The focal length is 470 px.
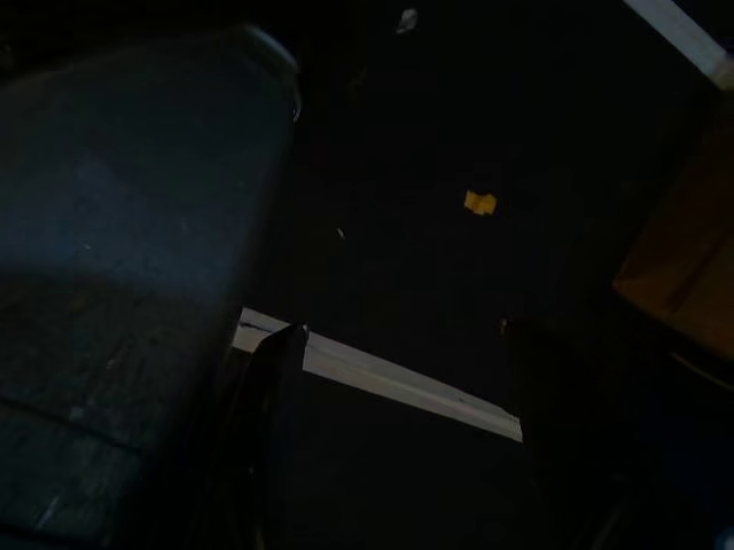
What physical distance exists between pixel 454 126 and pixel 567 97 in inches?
4.53

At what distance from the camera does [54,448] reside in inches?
3.42

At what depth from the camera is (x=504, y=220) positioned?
43.1 centimetres

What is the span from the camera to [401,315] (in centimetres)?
43.1

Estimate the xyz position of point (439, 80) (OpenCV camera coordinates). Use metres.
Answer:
(0.062, -0.160, 0.392)

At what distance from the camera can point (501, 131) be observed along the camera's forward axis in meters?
0.413

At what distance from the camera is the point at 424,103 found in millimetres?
393

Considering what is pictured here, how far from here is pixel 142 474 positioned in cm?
8.8

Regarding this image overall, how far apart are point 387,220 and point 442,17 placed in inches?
6.80

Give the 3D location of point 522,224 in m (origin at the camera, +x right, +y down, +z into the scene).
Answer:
(0.146, -0.043, 0.437)

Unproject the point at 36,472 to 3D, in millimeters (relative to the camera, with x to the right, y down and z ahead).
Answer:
(-60, 37, 85)

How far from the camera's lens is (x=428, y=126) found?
1.305ft

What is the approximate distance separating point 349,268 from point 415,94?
159mm

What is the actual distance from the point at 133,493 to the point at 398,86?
0.363 metres

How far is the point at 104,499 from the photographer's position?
0.087 metres

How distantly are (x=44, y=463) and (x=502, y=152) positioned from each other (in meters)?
0.404

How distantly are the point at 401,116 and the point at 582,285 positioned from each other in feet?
0.825

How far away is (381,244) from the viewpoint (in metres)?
0.411
